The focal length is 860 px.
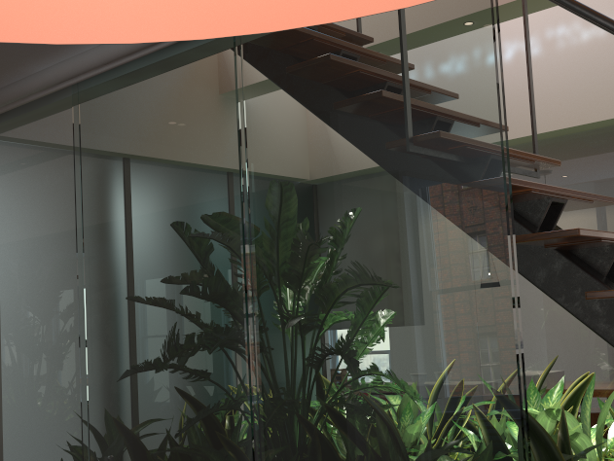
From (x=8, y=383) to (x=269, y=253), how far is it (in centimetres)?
166

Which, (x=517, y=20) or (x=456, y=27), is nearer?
(x=456, y=27)

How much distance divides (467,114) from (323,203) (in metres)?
0.52

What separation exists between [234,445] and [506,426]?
0.97 m

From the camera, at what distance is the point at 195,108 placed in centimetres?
288

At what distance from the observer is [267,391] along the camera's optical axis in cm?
259

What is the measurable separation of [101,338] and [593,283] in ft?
5.74

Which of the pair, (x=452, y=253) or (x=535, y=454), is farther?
(x=535, y=454)

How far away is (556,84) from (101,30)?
452 cm

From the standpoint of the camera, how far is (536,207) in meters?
2.65

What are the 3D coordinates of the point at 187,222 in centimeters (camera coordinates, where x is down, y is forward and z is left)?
(-3, 288, 40)

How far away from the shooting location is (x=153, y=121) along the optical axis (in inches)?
119

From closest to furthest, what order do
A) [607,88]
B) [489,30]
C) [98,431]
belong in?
[489,30] < [98,431] < [607,88]

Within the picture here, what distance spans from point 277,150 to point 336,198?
0.93 feet

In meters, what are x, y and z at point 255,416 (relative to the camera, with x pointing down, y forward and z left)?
(0.57, 2.62, 0.16)

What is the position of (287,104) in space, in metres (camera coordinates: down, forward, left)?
(-0.38, 2.59, 0.06)

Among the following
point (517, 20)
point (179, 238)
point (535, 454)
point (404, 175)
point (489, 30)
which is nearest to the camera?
point (489, 30)

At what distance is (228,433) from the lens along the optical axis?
8.84ft

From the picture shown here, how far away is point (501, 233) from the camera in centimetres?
208

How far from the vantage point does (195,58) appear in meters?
2.89

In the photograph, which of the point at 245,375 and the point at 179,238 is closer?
the point at 245,375

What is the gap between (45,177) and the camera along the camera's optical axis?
3548 millimetres

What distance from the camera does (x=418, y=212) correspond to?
2247 millimetres
